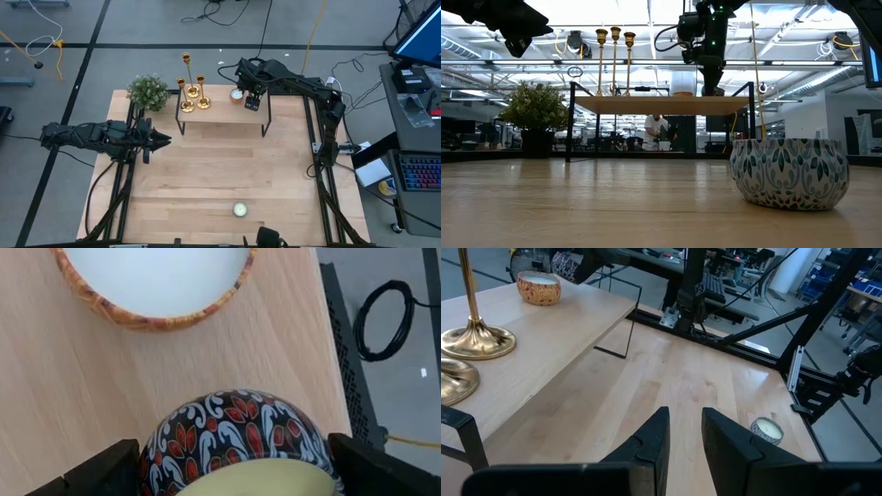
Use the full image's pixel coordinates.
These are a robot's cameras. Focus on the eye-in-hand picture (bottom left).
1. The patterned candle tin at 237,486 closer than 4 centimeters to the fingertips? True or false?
true
